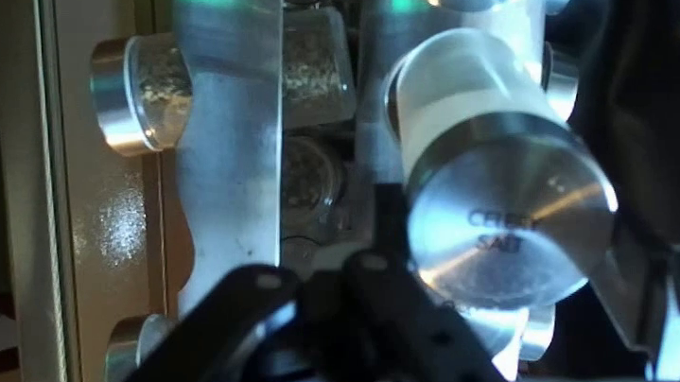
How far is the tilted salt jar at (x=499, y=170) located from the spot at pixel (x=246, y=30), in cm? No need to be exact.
13
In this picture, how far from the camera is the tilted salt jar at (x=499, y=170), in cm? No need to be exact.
14
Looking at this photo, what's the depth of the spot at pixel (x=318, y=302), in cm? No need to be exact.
12
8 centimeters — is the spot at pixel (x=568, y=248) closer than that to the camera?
no
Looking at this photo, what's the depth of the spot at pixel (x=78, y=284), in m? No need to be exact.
0.91
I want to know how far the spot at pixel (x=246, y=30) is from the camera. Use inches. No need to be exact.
9
